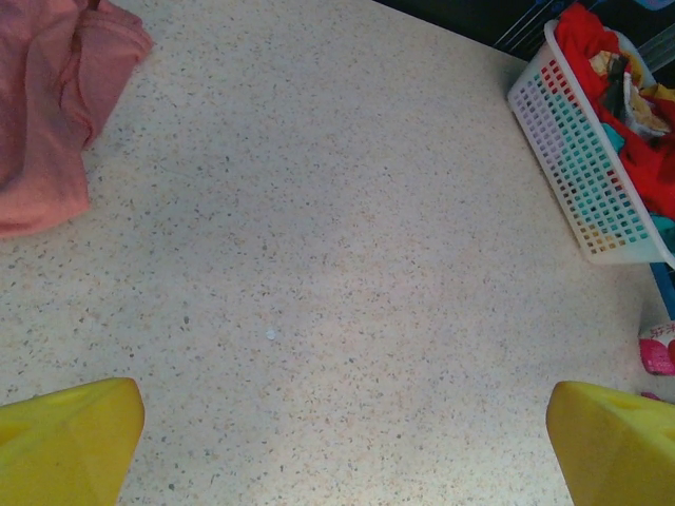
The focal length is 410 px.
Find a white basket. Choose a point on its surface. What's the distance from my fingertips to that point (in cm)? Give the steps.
Where the fingertips would meet: pixel (343, 403), depth ≈ 9.3 cm
White basket: pixel (601, 202), depth ≈ 50.9 cm
Forward = object depth - fingertip depth = 50.9 - 9.3 = 41.6 cm
Right of the fingertips ≈ 33.0 cm
Down from the fingertips ≈ -9.6 cm
Total distance = sqrt(forward^2 + right^2 + down^2) = sqrt(41.6^2 + 33.0^2 + (-9.6)^2) = 54.0 cm
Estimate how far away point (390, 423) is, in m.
0.34
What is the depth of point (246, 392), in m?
0.29
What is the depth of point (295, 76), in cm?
42.0
